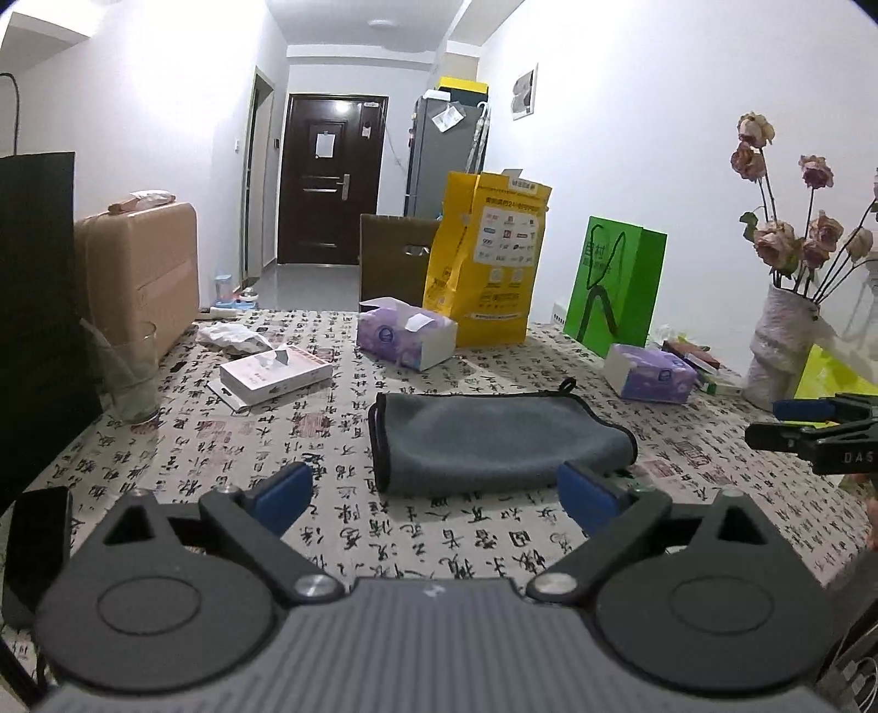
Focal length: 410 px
Would turning the camera to the left make the flower vase drift toward the edge of the frame?
yes
If the image were rotated a full 360 degrees, which side would the flower vase be on, right or left?
right
Should a planner that only sees the right half of the picture be able to grasp the flat pink box @ (275, 373)?
no
